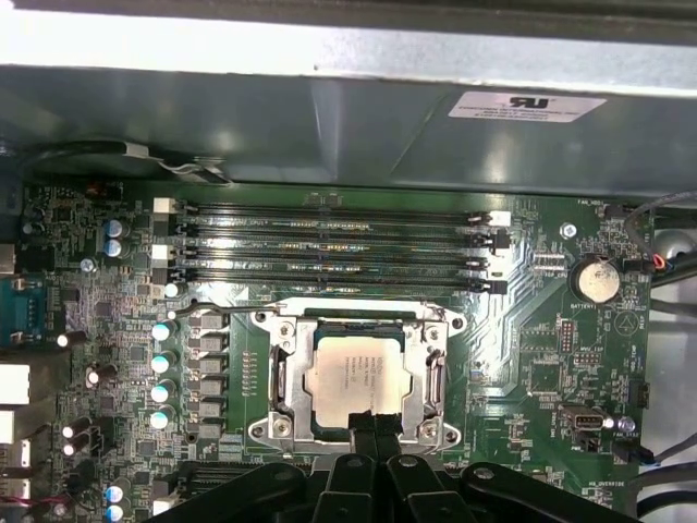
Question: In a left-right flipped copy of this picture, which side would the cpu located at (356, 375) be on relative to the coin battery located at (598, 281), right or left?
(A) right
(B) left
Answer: A

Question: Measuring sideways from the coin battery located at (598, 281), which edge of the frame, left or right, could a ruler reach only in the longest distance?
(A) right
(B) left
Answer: B

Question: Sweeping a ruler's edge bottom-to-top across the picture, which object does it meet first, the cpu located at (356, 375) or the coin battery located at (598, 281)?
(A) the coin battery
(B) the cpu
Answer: B

